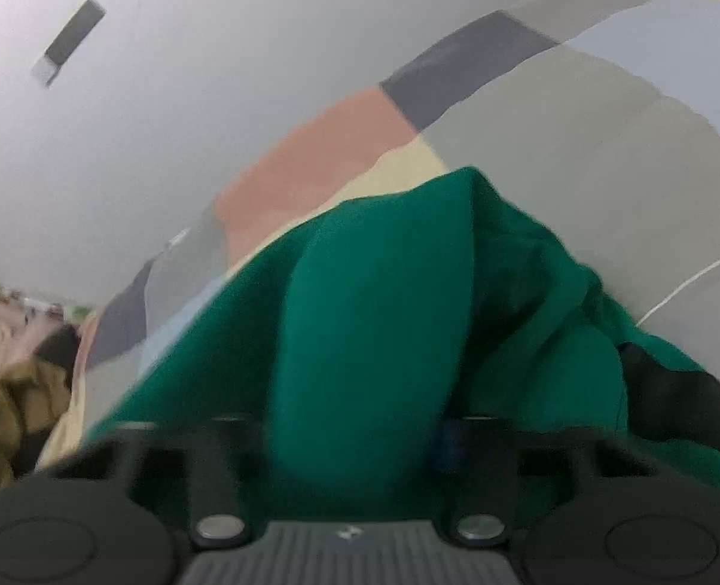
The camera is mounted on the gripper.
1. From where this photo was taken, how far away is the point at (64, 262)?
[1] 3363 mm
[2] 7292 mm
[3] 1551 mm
[3] 1551 mm
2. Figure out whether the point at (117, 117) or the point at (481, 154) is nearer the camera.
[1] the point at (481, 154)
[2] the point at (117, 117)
[1] the point at (481, 154)
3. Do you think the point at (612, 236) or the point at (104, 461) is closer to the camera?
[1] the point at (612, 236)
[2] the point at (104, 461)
[2] the point at (104, 461)
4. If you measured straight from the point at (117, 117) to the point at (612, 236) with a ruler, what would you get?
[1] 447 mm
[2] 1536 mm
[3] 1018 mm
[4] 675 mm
[2] 1536 mm
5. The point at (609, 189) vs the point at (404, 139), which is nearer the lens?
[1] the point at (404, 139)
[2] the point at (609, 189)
[2] the point at (609, 189)
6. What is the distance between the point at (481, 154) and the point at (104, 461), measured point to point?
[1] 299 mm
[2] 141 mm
[1] 299 mm
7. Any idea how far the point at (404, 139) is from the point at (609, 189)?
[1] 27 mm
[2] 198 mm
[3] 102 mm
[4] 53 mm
[2] 198 mm
